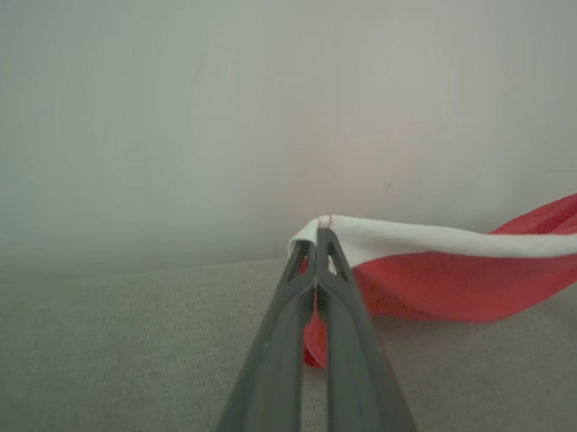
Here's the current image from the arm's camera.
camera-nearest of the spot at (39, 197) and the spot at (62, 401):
the spot at (62, 401)
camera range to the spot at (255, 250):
15.5 inches
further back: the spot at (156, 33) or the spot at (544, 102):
the spot at (544, 102)
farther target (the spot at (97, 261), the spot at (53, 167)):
the spot at (97, 261)
